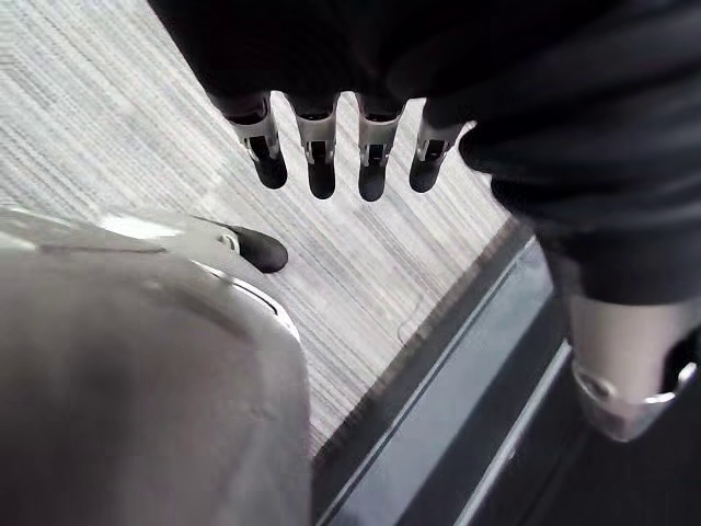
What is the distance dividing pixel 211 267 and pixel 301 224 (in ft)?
1.259

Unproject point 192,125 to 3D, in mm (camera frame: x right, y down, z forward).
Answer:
(-267, -235, 533)

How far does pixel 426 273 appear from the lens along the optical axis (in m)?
0.688

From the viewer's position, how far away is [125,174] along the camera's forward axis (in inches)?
19.81

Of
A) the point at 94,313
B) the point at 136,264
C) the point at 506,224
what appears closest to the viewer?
the point at 94,313

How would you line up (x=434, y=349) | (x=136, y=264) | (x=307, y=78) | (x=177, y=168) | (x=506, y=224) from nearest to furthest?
(x=307, y=78) → (x=136, y=264) → (x=177, y=168) → (x=434, y=349) → (x=506, y=224)

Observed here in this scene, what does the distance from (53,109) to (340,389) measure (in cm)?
62.1

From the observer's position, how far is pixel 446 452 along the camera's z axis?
1.814 feet

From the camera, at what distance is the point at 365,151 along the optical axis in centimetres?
15.5

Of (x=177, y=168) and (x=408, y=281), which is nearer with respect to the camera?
(x=177, y=168)

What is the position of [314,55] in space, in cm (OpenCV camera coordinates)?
(-0.9, -4.5, 7.0)

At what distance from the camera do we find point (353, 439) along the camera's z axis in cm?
58.5

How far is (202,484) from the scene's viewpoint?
4.16 inches

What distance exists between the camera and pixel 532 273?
627mm

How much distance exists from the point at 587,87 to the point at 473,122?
0.073 feet

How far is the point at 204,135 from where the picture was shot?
0.539 metres

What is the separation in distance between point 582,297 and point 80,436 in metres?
0.122

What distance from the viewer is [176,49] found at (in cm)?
52.4

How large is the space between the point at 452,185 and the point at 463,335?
32.6cm

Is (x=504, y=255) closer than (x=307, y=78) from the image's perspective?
No

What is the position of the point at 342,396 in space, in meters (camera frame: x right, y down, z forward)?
(-0.033, 0.230, 0.622)

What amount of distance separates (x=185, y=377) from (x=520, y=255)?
0.620m

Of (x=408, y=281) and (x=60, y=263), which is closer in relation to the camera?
(x=60, y=263)
